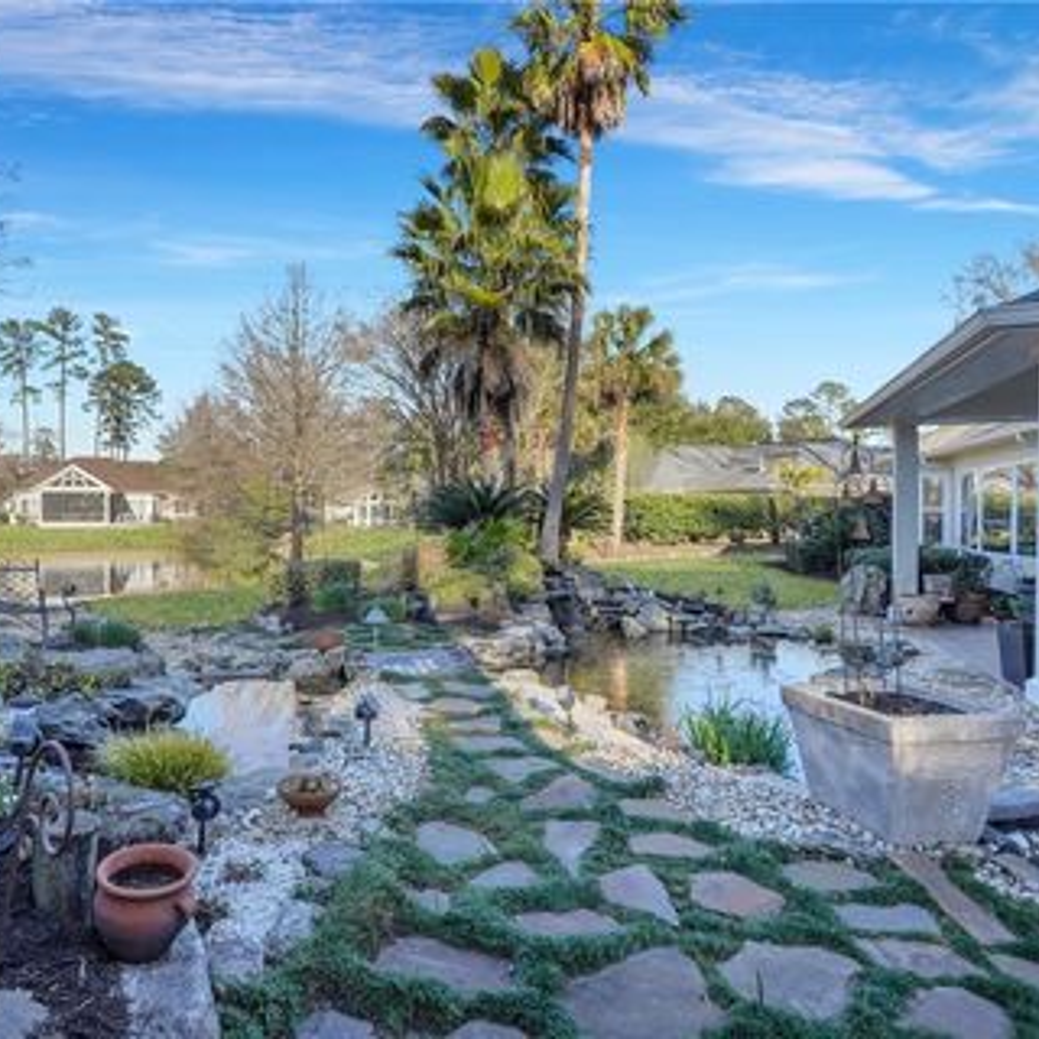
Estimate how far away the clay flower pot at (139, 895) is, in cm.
225.0
